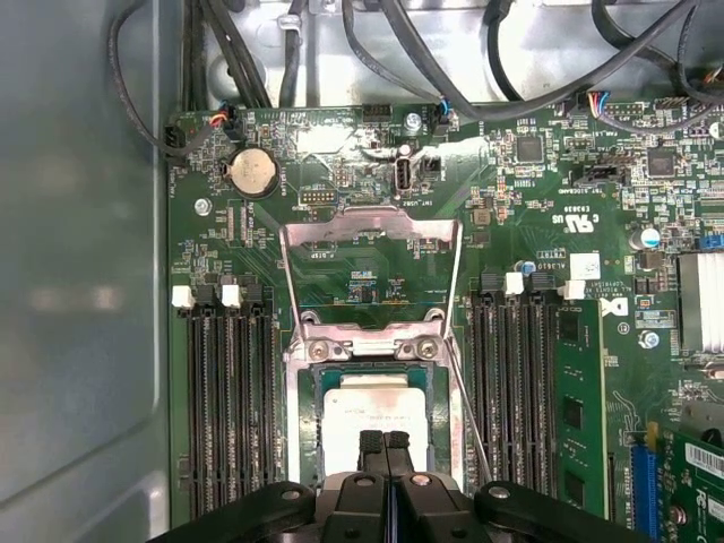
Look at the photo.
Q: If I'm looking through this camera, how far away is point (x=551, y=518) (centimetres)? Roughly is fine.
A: roughly 9 centimetres
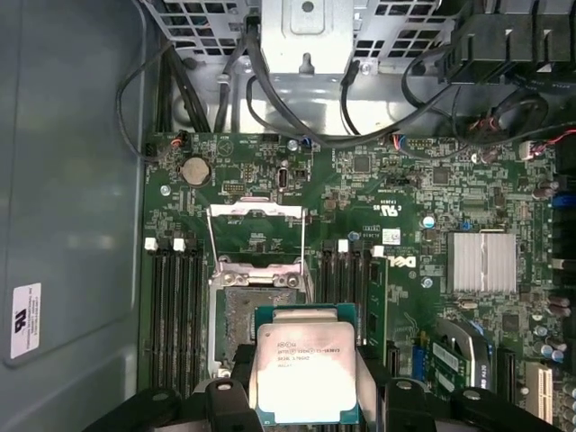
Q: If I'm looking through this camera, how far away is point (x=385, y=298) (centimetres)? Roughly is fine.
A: roughly 23 centimetres
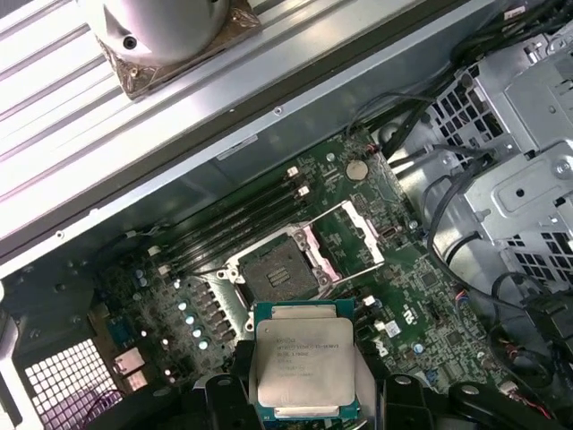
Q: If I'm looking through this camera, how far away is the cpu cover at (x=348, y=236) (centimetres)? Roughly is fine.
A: roughly 34 centimetres
